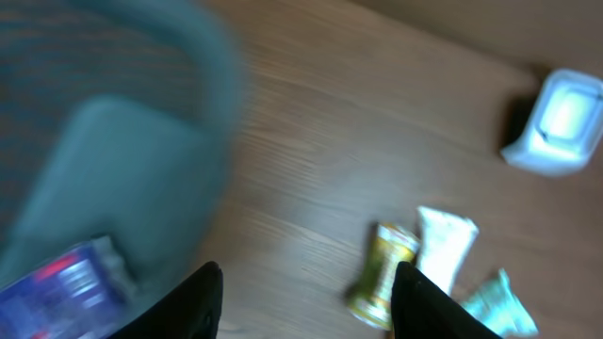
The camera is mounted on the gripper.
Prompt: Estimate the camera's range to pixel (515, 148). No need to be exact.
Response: approx. 46 centimetres

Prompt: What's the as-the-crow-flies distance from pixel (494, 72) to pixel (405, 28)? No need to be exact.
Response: approx. 17 centimetres

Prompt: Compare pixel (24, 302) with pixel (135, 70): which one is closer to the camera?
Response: pixel (24, 302)

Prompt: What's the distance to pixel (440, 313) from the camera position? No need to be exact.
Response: approx. 6 centimetres

